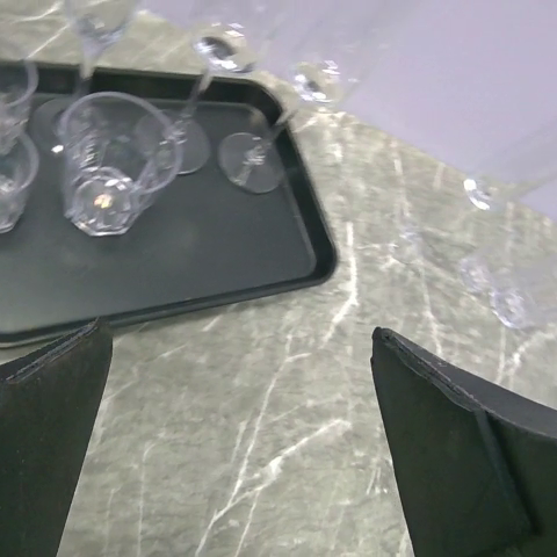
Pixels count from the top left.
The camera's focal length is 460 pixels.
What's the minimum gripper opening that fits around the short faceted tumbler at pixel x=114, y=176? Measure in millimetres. Just about 105 millimetres.
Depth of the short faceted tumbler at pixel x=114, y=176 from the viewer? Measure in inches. Roughly 15.8 inches.
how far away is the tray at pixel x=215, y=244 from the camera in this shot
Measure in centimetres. 43.1 centimetres or so.
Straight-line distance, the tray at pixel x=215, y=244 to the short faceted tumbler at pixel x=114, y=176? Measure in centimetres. It's about 10.8 centimetres.
